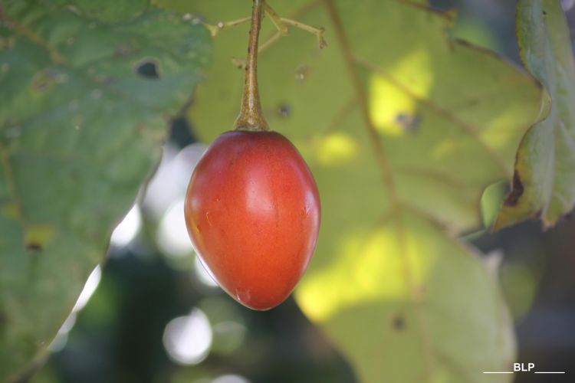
How far apart, point to point, are point x=308, y=191 and the red fruit at x=254, y=215?
A. 46 millimetres B. 22 millimetres
B
From this vantage point, how far off is the red fruit?
A. 707 millimetres B. 383 millimetres
B
Could you tell me how far apart point x=454, y=205 and point x=524, y=194 really are?
A. 228 millimetres B. 161 millimetres
B
I'm trying to tell which is farther from the camera, point x=524, y=194 or point x=454, y=205.
A. point x=454, y=205 B. point x=524, y=194
A
